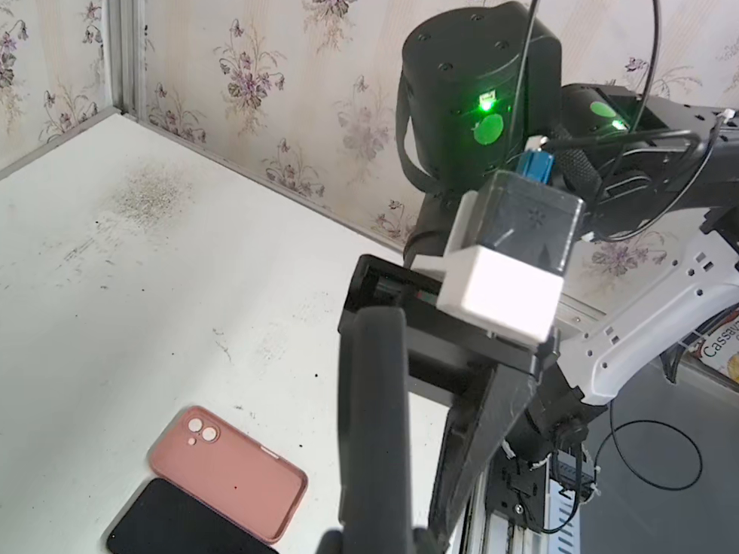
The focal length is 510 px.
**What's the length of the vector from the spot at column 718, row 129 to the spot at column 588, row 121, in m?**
0.088 m

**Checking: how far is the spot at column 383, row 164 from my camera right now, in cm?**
85.6 cm

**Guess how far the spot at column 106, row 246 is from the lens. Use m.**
0.666 m

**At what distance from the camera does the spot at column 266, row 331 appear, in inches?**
25.8 in

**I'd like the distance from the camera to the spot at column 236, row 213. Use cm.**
78.1 cm

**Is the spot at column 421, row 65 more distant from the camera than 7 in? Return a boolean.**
true

